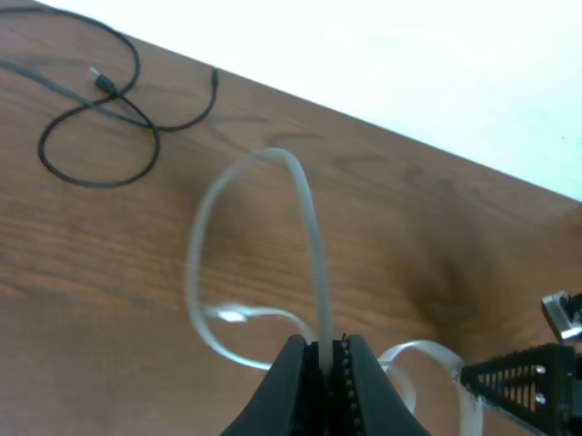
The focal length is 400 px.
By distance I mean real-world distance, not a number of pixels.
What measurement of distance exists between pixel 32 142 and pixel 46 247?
0.117 meters

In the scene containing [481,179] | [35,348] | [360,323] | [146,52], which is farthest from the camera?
[481,179]

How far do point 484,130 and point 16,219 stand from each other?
679mm

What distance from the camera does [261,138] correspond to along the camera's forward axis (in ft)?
1.808

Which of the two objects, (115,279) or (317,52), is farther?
(317,52)

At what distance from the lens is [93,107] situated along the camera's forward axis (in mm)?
469

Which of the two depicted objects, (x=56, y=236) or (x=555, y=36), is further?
(x=555, y=36)

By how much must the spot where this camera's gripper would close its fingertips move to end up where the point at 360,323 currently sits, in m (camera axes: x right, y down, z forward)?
(0.081, 0.100, 0.397)

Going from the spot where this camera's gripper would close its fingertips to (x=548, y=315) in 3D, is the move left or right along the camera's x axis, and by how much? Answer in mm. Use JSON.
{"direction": "right", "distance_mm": 228}

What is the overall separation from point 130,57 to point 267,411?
55.1 centimetres

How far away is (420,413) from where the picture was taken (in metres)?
0.471

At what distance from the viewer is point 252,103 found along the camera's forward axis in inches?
22.56

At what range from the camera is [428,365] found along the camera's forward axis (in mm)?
506

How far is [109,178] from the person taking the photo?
1.444 ft

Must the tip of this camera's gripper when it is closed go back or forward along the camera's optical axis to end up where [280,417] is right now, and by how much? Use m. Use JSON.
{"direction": "back", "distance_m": 0.035}

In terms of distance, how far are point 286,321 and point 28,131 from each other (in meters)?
0.337

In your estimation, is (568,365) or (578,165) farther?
(578,165)

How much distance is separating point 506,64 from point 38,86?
1.977ft

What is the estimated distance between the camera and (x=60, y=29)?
0.494 m

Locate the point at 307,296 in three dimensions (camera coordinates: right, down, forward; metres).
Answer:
(0.021, 0.094, 0.476)

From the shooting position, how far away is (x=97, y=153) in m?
0.446

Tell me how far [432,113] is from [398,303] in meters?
0.324

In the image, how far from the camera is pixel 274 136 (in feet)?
1.846

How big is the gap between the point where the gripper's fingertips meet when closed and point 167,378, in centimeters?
33.2

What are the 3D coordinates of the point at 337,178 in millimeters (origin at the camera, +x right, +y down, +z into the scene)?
(70, -58, 579)

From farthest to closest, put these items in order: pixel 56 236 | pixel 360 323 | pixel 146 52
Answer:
1. pixel 146 52
2. pixel 360 323
3. pixel 56 236

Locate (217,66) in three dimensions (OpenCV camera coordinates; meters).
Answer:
(-0.103, -0.217, 0.571)
